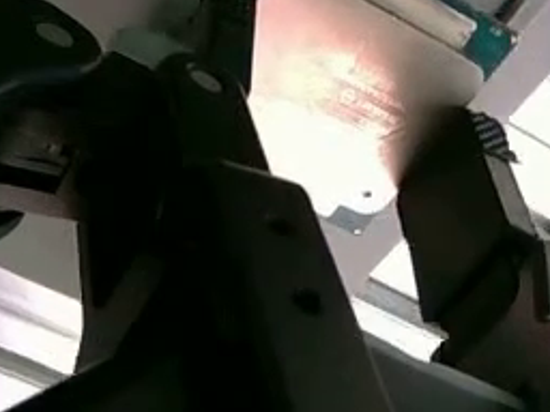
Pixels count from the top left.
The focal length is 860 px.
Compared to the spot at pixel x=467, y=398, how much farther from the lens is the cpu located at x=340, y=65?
2.1 inches.
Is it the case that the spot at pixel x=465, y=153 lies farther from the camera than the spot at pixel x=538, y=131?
No.
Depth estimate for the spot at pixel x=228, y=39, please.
4.9 inches.
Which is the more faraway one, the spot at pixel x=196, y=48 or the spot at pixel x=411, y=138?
The spot at pixel x=411, y=138.
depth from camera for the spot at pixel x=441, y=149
5.9 inches.
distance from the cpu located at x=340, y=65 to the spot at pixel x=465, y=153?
1.0 inches.
